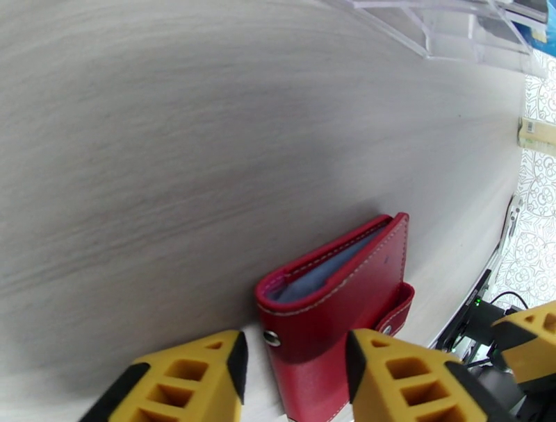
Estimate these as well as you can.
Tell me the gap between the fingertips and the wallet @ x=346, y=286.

1.1 inches.

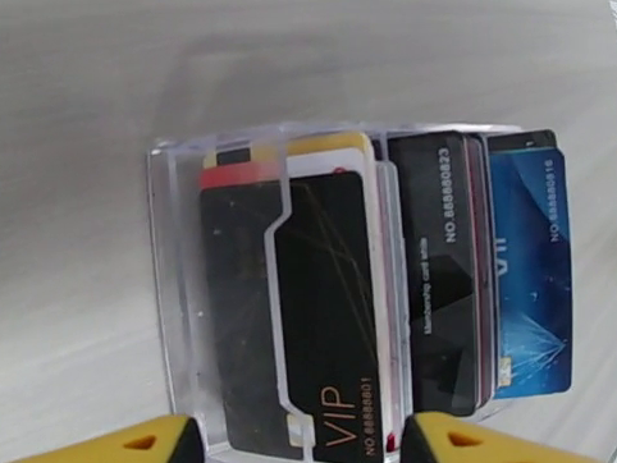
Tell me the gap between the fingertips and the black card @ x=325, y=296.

2.2 inches.

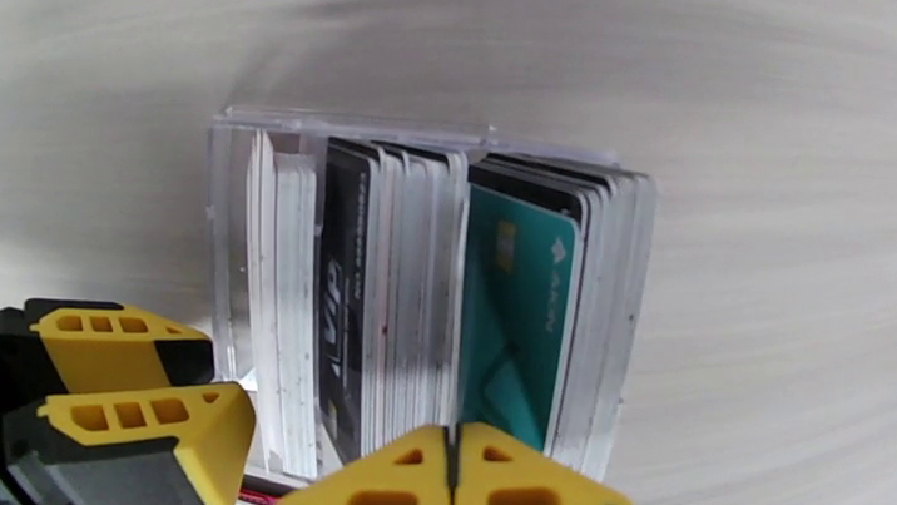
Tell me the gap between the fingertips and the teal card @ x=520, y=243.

1.6 inches.

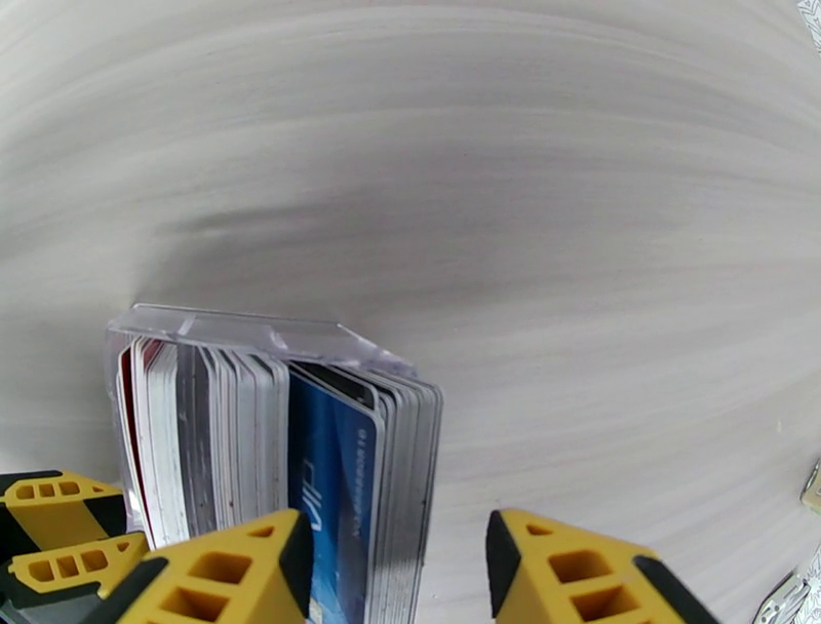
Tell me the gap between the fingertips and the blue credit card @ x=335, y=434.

1.2 inches.

